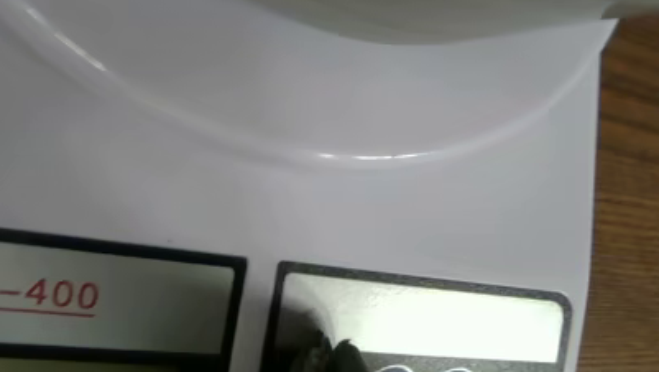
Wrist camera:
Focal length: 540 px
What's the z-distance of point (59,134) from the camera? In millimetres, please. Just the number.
88
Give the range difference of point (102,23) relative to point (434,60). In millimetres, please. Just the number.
-22
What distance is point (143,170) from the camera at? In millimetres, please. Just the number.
91
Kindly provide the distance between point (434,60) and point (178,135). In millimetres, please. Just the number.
54
